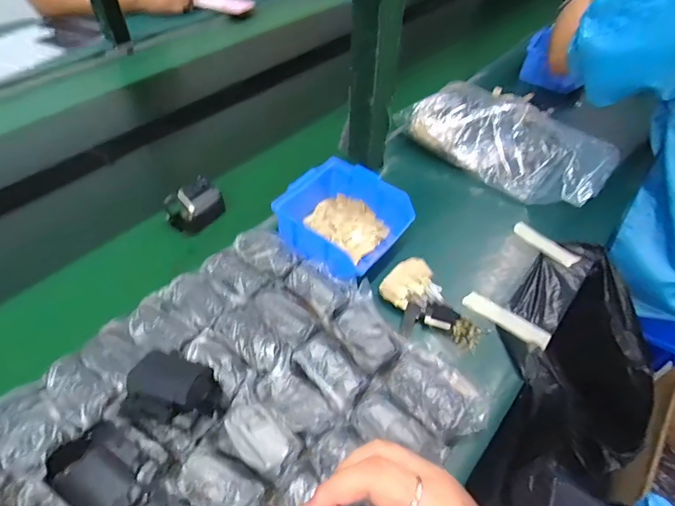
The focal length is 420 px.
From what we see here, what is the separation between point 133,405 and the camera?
0.350 m

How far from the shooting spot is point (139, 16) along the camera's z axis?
109.7cm

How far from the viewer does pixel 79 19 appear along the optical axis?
3.347ft

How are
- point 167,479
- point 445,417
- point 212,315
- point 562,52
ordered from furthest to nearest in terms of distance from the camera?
point 562,52 > point 212,315 > point 445,417 > point 167,479

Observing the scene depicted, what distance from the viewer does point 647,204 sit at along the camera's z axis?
0.715 metres

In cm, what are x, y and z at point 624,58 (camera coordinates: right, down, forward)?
(41.5, -28.2, 61.2)

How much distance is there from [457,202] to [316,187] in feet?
0.808

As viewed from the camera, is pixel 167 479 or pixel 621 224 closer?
pixel 167 479

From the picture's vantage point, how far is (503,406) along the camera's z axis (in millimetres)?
418

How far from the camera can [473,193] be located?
65.1 centimetres

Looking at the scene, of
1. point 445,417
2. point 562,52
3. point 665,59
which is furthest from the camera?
point 562,52

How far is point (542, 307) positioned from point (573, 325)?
14.2 cm

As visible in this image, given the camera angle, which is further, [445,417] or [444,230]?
[444,230]

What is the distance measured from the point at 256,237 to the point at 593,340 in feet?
1.561

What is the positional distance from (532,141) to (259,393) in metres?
0.569

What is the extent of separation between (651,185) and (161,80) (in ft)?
3.887

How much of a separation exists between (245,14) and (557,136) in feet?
2.840

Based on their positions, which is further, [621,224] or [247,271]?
[621,224]

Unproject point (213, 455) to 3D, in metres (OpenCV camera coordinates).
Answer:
(-0.098, 0.161, 0.336)

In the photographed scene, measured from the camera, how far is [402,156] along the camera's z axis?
0.698 metres

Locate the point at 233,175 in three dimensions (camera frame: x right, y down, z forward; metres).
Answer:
(-0.161, -0.119, 0.656)

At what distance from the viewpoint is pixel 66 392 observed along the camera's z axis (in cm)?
35.9

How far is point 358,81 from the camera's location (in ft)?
1.783
